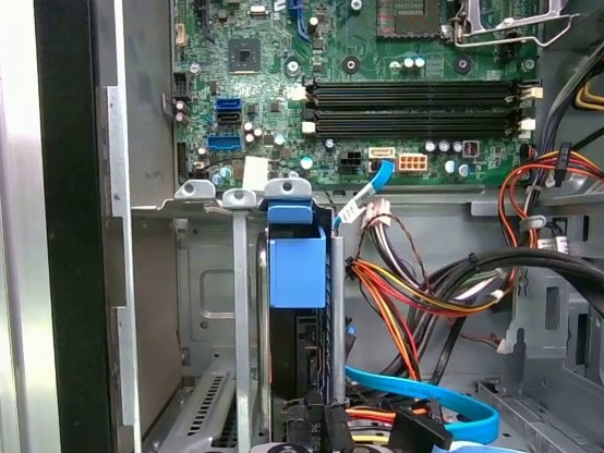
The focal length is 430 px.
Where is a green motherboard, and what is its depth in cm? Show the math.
Pixel: (262, 68)
Endpoints: (174, 94), (517, 94)
Apparent size = 517 - 174 = 343 px
True size: about 23.0 cm
Distance = focal length * true size / apparent size = 430 * 23.0 / 343 = 28.8 cm
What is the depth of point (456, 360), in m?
0.324
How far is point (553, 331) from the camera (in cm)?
26.3
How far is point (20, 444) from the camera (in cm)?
33.8
